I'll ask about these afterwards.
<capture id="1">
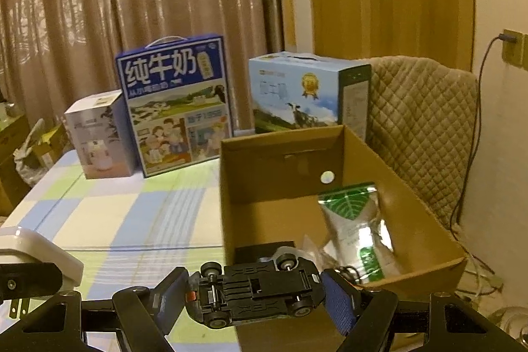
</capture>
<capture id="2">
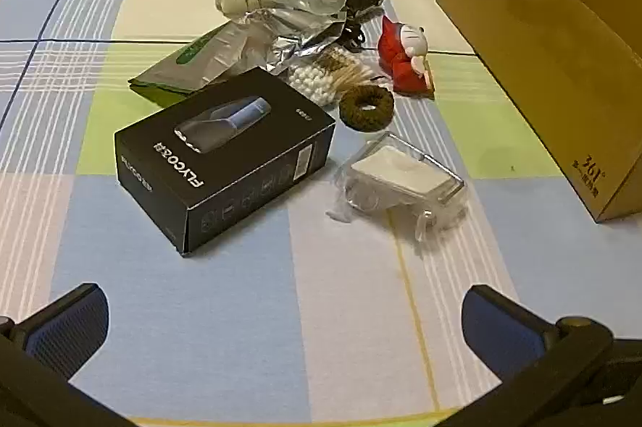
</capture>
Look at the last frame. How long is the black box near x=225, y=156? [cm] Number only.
13.2
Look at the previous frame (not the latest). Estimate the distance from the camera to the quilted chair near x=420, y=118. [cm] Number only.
76.0
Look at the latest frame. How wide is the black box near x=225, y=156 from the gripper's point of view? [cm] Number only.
8.8
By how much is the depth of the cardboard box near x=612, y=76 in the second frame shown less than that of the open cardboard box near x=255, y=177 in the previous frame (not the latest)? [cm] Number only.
19.5
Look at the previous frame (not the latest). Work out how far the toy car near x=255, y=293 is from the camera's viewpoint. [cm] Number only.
12.4
